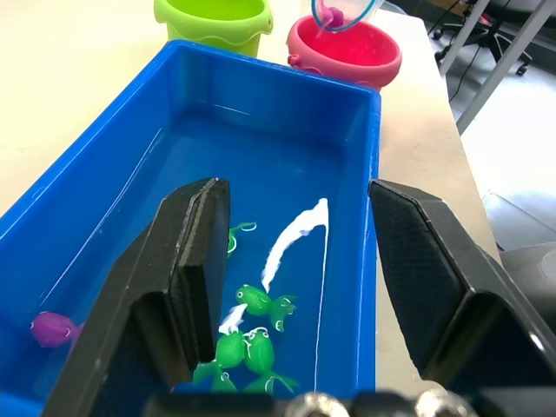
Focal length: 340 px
Operator: Depth reading at the point at column 179, row 129?
a: 31.9 centimetres
b: 18.0 centimetres
Robot: a
Operator: The point at column 341, row 205 or the point at column 248, row 100: which one is farther away from the camera?
a: the point at column 248, row 100
b: the point at column 341, row 205
Robot: a
Operator: Distance between the point at column 288, row 370 and the point at column 482, row 321 please
a: 27.6 centimetres
b: 15.8 centimetres
c: 48.3 centimetres
d: 9.0 centimetres
Robot: b
Operator: The point at column 327, row 32 is further than the point at column 453, row 365 by how much?
a: 29.6 centimetres
b: 51.3 centimetres
Robot: a
Operator: Work out how far the point at column 482, row 321 is from the camera's viewpoint.
a: 12.3 centimetres
b: 5.7 centimetres
c: 2.6 centimetres
Robot: b
